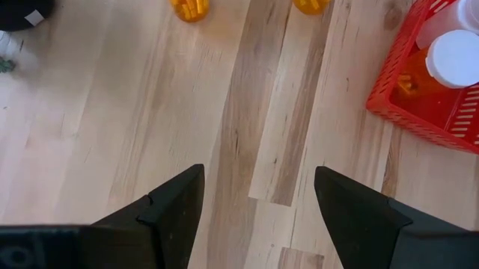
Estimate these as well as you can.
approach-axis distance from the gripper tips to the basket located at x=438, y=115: 14.6cm.
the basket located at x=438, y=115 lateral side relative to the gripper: Right.
